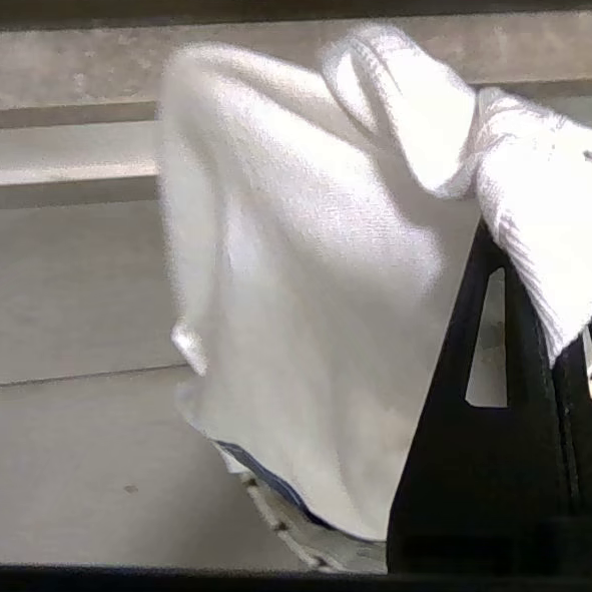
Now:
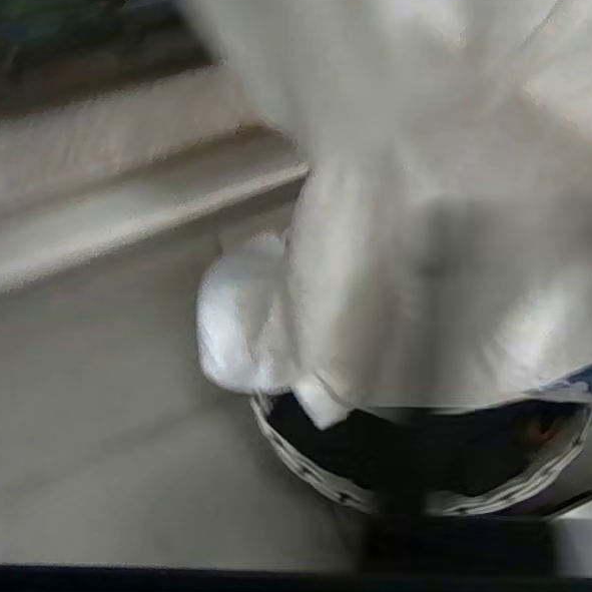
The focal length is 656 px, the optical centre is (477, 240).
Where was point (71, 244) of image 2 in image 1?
[139, 159]
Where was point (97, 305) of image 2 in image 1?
[151, 225]
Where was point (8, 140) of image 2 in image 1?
[97, 39]
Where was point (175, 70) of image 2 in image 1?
[278, 12]
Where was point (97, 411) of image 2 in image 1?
[115, 330]
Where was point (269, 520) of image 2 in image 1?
[237, 501]
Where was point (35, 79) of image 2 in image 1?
out of view
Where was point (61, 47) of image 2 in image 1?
out of view
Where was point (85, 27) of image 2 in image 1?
out of view
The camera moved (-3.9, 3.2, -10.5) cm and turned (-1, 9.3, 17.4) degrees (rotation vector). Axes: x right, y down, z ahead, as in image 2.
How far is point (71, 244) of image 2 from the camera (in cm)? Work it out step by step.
Same point in image 1: (139, 159)
Lens distortion: small
With the camera's turn undone = (139, 159) rotated by (1, -9.3, -17.4) degrees = (-20, 272)
Shift in x = -20 − 71 = -91 px
Pixels from centre = -20 − 477 = -497 px
Depth = (focal length × move right − pixels from centre × move ahead) ÷ shift = (656 × (-3.9) − (-497) × (-10.5)) ÷ (-91) = (-2558.4 − 5218.5) ÷ (-91) = -7776.9 ÷ (-91) = 85.5 cm
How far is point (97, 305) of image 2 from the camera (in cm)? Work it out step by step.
Same point in image 1: (151, 225)
Lens distortion: small
With the camera's turn undone = (151, 225) rotated by (1, -9.3, -17.4) degrees = (17, 337)
Shift in x = 17 − 97 = -80 px
Pixels from centre = 17 − 477 = -460 px
Depth = (focal length × move right − pixels from centre × move ahead) ÷ shift = (656 × (-3.9) − (-460) × (-10.5)) ÷ (-80) = (-2558.4 − 4830) ÷ (-80) = -7388.4 ÷ (-80) = 92.4 cm
